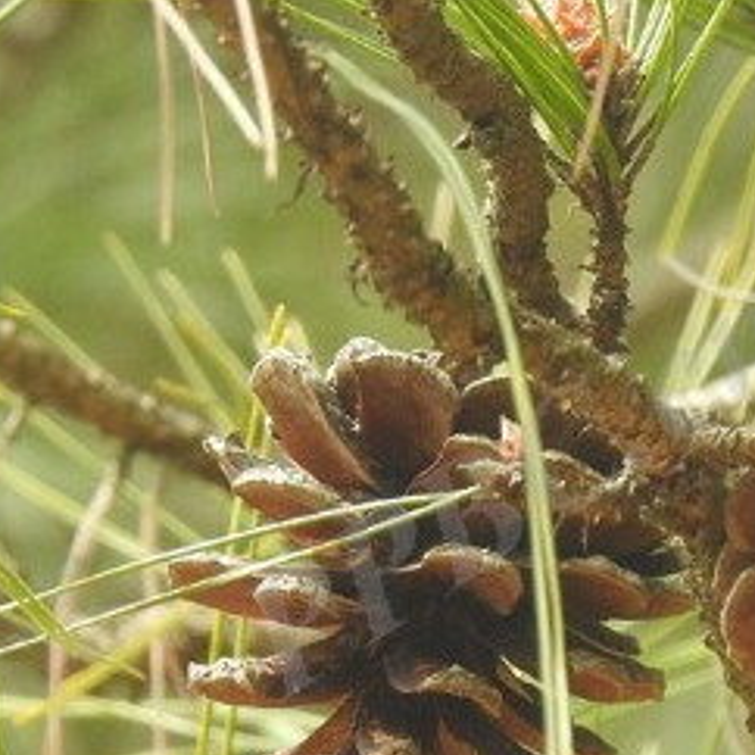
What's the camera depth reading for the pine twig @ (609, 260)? 41.4 cm
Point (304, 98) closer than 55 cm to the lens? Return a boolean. true
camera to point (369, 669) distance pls 43.5 cm
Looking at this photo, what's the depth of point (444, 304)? 38.8 cm
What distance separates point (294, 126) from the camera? 37.7 cm
